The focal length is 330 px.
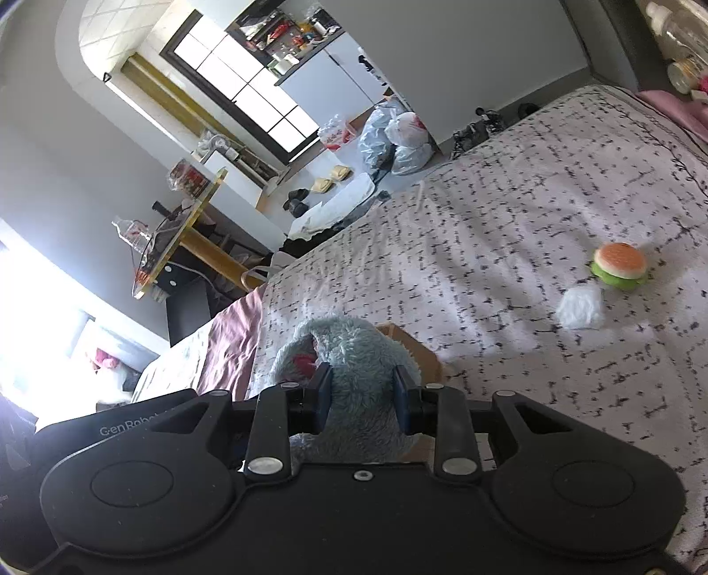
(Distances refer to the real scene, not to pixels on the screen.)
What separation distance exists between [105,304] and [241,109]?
87.77 inches

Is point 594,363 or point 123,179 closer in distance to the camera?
point 594,363

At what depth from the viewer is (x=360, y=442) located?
0.394 ft

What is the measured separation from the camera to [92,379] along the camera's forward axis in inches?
71.92

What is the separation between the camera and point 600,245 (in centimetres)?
28.7

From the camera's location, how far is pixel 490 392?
0.285 meters

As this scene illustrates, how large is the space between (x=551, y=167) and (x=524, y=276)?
0.177 metres

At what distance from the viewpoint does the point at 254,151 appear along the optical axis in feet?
9.558

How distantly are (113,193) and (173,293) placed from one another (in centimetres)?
69.6

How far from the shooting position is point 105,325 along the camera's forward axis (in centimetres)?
154.4

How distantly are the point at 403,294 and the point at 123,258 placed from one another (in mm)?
1630

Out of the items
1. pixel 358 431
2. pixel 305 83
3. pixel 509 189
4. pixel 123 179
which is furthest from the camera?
pixel 305 83

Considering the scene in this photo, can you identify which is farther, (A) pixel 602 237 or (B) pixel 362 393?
(A) pixel 602 237

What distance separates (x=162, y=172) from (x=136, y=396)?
3.593 ft

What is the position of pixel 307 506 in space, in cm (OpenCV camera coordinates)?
(-0.9, 3.6, 4.6)

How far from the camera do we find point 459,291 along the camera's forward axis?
1.252 feet

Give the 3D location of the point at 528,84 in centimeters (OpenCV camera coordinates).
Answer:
(72.0, -91.1, 110.5)

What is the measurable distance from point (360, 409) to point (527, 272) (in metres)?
0.292

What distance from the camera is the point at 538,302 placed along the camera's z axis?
31.1 centimetres

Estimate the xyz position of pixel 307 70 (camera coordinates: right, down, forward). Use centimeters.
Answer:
(-41.3, -163.9, 201.8)

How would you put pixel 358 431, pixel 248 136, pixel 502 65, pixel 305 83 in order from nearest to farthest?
pixel 358 431 → pixel 502 65 → pixel 305 83 → pixel 248 136

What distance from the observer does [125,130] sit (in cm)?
121.0

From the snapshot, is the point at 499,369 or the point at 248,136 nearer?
the point at 499,369
